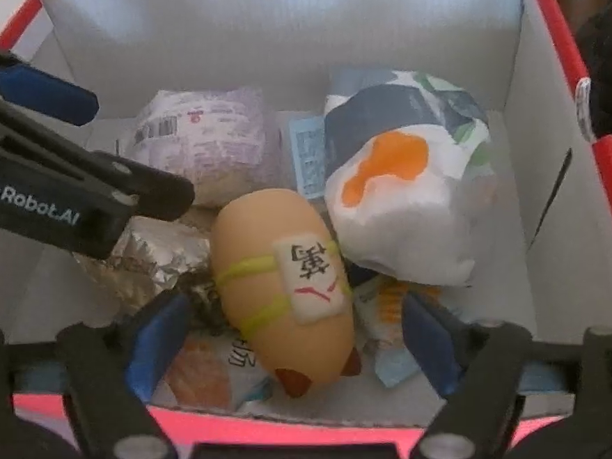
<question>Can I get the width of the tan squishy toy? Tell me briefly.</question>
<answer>Around 0.045 metres across.</answer>
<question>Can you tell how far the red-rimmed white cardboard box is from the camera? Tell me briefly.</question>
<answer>I'd say 0.179 metres.</answer>
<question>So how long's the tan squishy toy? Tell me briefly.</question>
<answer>Roughly 0.073 metres at its longest.</answer>
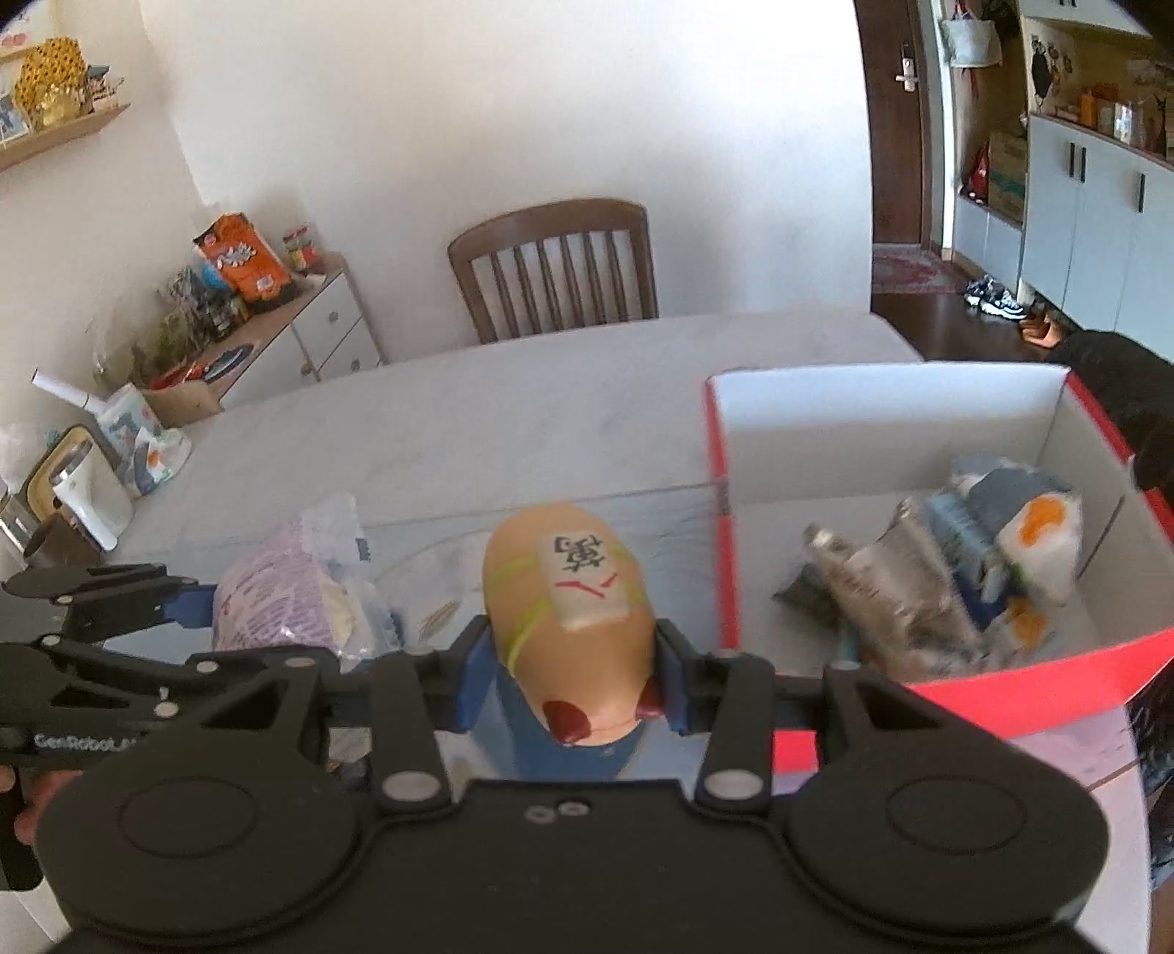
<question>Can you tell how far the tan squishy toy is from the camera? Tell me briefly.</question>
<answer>I'd say 0.118 metres.</answer>
